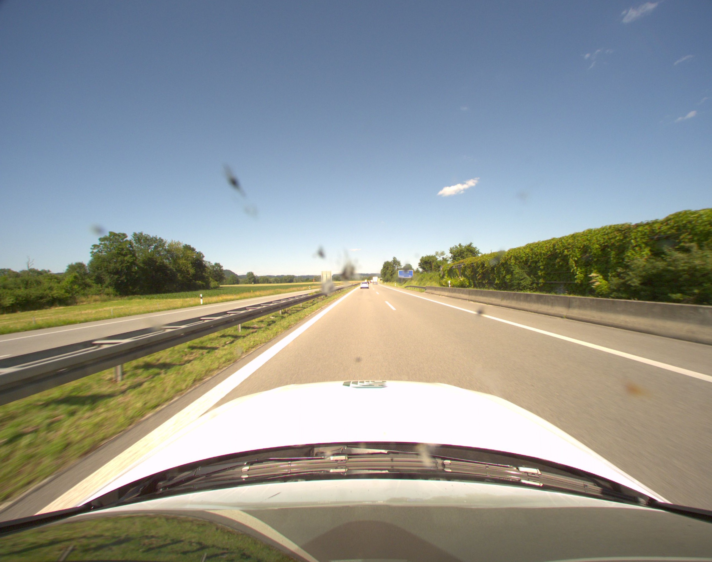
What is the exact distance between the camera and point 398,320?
10156 millimetres

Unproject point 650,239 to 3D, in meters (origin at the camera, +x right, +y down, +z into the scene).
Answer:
(9.82, -1.35, 9.05)

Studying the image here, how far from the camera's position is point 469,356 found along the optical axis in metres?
5.24

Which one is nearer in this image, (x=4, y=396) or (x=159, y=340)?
(x=4, y=396)

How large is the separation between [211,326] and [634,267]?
1306cm

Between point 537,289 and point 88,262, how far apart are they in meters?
85.6

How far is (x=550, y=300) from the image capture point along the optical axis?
1164 centimetres

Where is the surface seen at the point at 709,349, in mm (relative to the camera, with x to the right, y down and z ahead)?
(7389, 1460, 5642)

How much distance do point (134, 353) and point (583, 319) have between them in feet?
41.9

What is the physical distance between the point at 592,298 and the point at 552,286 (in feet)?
16.8

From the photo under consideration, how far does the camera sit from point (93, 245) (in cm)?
6343

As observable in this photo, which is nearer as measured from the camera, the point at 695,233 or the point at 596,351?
the point at 596,351

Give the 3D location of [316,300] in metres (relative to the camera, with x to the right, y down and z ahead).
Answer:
(-3.24, 1.56, 19.60)

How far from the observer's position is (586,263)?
38.2ft

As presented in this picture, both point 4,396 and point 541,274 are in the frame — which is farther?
point 541,274

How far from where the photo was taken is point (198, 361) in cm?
497

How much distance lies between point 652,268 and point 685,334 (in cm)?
276

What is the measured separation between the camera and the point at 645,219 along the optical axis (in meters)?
9.08

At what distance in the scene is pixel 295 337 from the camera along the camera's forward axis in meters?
7.17

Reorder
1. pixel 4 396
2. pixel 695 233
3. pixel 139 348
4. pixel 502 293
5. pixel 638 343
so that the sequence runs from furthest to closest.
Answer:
pixel 502 293 > pixel 695 233 > pixel 638 343 > pixel 139 348 > pixel 4 396

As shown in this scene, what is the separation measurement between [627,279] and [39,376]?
46.4 feet

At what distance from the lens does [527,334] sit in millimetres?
7221

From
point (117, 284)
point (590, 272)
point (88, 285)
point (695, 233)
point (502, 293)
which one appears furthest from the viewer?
point (117, 284)
